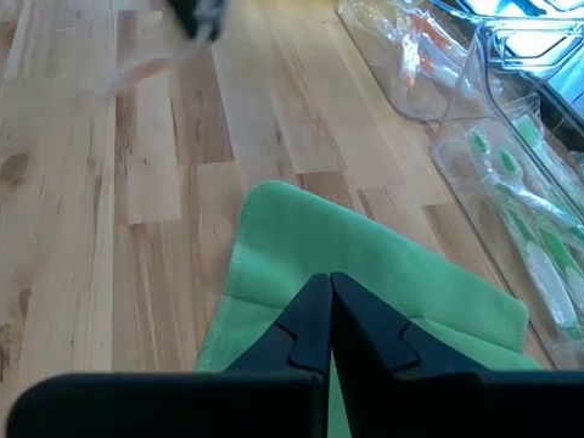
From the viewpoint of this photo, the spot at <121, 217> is 10 in away.
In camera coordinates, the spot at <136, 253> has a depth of 10 in.
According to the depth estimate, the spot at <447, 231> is 11 in from the camera.
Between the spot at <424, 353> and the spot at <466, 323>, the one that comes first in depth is the spot at <424, 353>.
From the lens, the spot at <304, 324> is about 3 in away.
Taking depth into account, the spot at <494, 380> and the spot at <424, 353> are 1 in apart.
